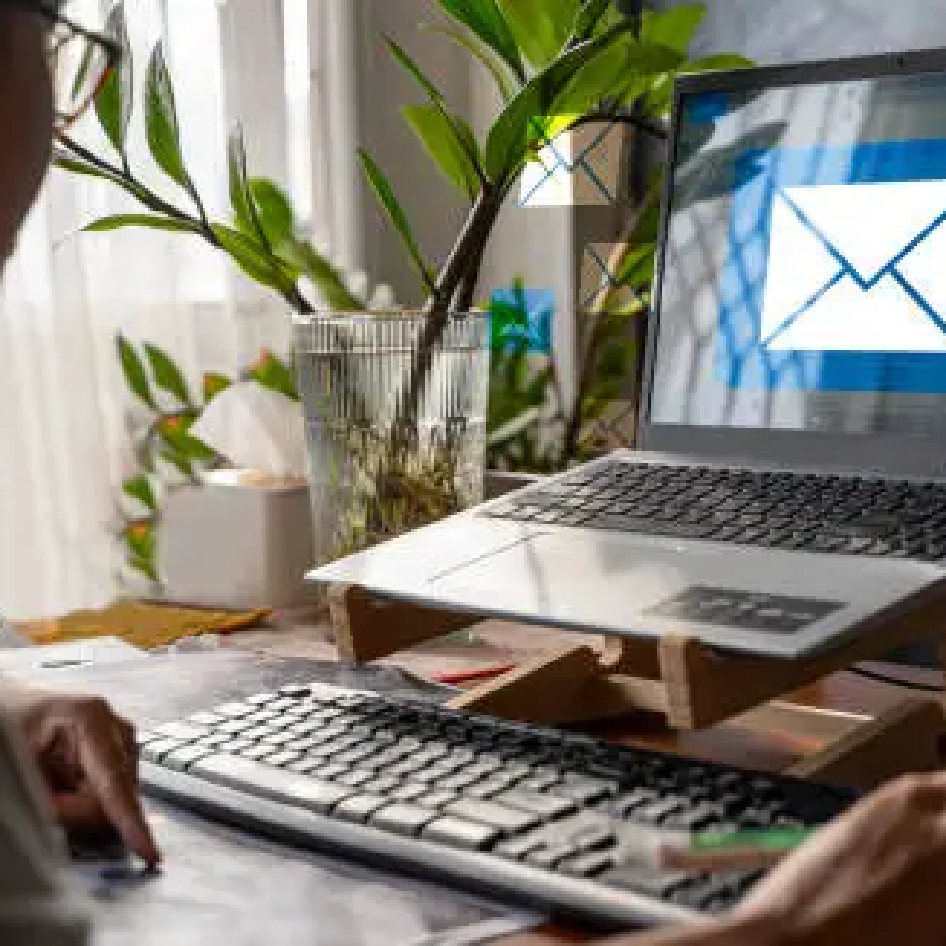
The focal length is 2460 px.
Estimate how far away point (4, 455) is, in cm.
173.4
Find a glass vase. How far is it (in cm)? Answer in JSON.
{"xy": [389, 423], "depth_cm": 141.9}
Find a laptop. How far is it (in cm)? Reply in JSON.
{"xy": [857, 354], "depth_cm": 121.6}
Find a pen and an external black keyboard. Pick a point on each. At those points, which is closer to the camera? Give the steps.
Pen: pixel (782, 846), depth: about 87.1 cm
External black keyboard: pixel (473, 797), depth: about 98.2 cm
Depths: 87.1 < 98.2
Closer to the camera: pen
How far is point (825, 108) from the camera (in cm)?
123.5
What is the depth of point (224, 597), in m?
1.573
